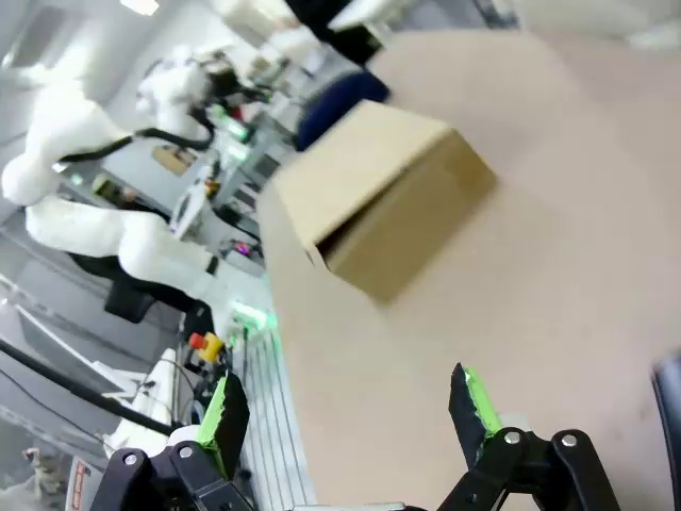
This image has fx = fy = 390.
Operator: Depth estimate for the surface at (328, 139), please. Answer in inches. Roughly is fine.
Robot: Roughly 21 in.
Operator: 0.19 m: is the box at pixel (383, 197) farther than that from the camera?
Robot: Yes.
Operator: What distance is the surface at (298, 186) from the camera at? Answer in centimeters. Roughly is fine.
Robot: Roughly 49 cm.
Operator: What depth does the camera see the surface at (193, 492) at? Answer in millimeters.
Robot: Roughly 82 mm.
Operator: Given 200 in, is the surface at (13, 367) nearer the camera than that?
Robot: Yes.
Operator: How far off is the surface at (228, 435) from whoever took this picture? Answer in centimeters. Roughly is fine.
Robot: Roughly 12 cm.
